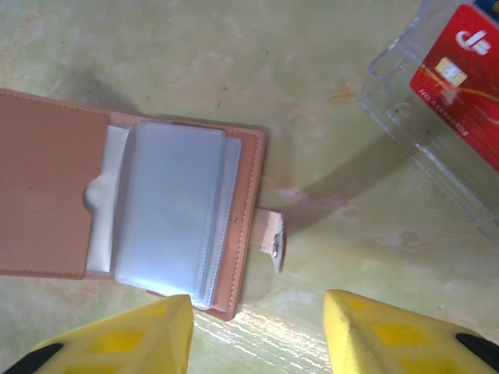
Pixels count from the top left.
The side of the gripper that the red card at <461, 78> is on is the right.
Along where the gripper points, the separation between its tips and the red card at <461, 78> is 4 cm.
